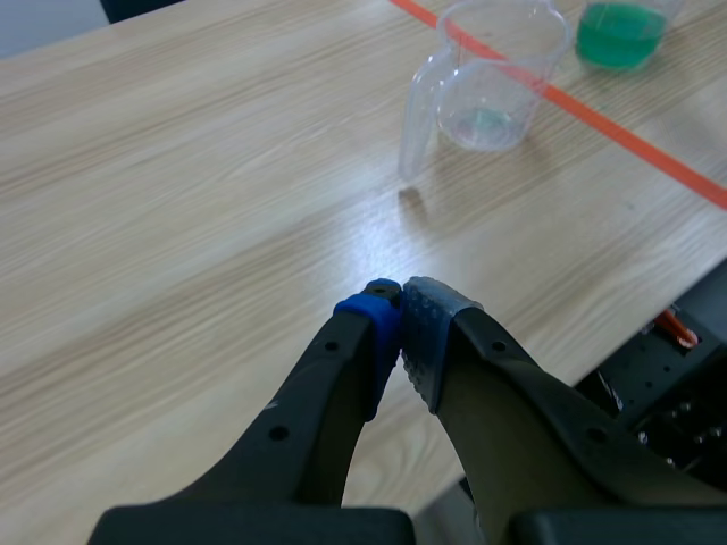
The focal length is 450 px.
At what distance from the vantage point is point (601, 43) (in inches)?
16.29

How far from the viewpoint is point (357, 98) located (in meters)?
0.415

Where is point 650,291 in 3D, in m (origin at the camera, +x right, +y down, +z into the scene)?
(0.186, 0.007, 0.291)

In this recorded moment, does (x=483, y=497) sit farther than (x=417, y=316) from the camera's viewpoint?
No

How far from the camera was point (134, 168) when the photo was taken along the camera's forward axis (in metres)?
0.372

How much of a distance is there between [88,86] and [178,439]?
0.384m

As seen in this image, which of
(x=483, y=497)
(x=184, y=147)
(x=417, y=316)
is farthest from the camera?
(x=184, y=147)

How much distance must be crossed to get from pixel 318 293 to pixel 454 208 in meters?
0.123

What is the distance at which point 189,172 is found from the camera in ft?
1.204

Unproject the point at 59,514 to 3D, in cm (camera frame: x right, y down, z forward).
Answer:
(-15.8, 12.1, 22.7)

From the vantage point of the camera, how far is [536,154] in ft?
1.195

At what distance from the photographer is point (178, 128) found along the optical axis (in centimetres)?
40.0

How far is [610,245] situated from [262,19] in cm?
44.1

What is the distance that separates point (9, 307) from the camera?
299mm

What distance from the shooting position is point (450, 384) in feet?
0.345

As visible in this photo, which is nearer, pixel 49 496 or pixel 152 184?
pixel 49 496

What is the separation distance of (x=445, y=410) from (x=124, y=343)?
0.245 metres
